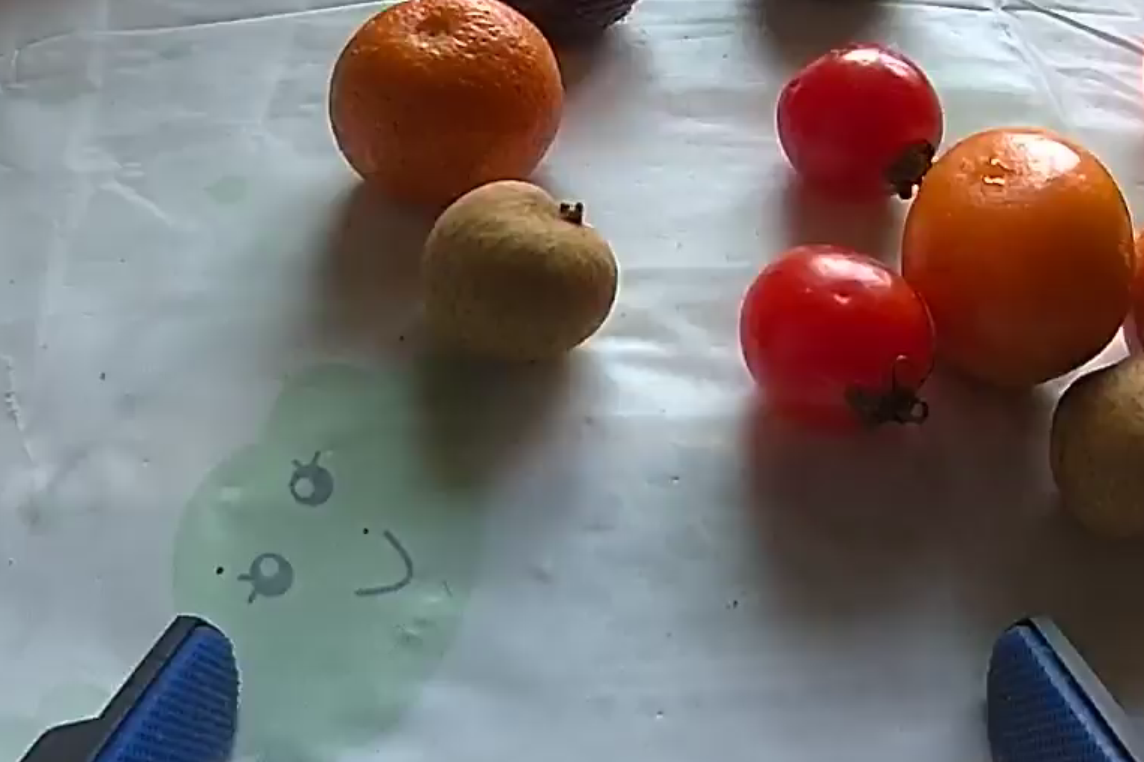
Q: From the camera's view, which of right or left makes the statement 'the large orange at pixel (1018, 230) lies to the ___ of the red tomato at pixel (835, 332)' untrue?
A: Left.
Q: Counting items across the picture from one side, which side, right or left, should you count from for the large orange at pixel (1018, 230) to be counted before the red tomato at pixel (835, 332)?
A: Right.
